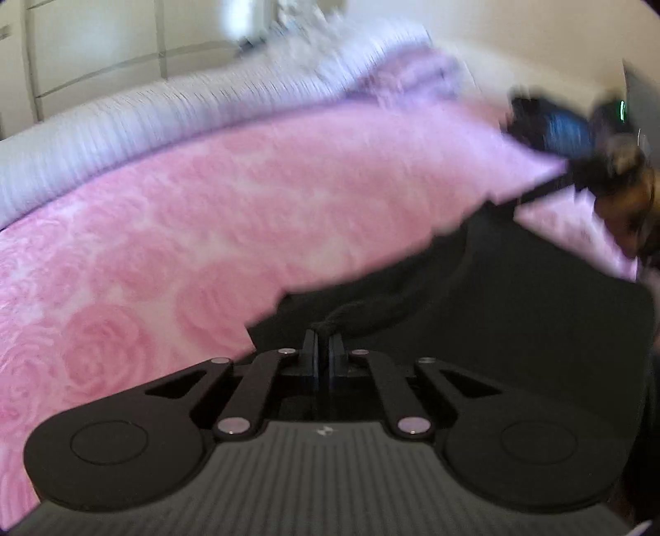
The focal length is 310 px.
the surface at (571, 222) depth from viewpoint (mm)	363
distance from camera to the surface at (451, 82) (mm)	992
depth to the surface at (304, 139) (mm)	583
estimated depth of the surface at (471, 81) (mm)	960
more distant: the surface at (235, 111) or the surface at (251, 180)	surface at (235, 111)
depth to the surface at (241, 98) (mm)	624
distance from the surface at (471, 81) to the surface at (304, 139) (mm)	872
